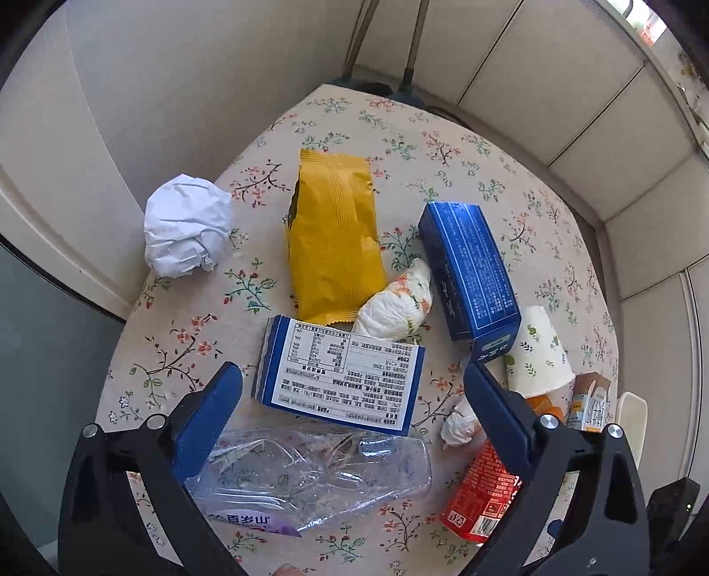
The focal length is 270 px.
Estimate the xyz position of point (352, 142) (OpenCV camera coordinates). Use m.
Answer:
(-0.002, -0.161, 0.267)

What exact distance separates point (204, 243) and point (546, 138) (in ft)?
3.33

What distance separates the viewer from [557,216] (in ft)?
1.04

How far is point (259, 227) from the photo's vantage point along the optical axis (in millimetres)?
210

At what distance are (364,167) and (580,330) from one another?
0.33 m

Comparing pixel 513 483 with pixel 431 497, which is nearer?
pixel 513 483

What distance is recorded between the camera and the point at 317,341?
152mm

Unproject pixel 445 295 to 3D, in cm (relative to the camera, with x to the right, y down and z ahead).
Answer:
(7.3, 0.4, 21.1)

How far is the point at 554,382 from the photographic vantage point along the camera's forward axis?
7.16 inches

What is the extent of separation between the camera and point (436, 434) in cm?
18.6

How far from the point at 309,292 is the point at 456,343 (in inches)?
5.04

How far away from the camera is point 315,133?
10.35 inches

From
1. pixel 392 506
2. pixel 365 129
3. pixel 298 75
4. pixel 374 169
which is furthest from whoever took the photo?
pixel 298 75

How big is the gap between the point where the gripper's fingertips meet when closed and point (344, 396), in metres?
0.03

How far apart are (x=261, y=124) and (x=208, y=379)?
1.654 ft

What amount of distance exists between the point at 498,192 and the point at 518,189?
4.8 centimetres

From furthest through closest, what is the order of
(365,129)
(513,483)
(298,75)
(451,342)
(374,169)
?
1. (298,75)
2. (365,129)
3. (374,169)
4. (451,342)
5. (513,483)

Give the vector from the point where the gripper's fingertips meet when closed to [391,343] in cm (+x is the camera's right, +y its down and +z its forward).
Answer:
(2.3, -0.3, 3.0)

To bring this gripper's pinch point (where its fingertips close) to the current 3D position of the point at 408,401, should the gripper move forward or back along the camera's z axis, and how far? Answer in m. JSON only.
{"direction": "forward", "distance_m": 0.022}

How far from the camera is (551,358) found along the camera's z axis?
19.3 cm

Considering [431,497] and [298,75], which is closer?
[431,497]

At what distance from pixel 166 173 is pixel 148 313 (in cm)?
23.5

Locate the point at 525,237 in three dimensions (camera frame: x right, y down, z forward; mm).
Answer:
(204, -63, 278)

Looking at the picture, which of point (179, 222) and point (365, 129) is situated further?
point (365, 129)

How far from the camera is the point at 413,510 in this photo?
160 mm

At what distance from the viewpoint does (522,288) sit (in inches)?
10.04

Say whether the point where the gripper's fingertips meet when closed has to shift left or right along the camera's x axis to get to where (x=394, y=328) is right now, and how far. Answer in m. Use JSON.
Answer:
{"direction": "right", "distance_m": 0.027}
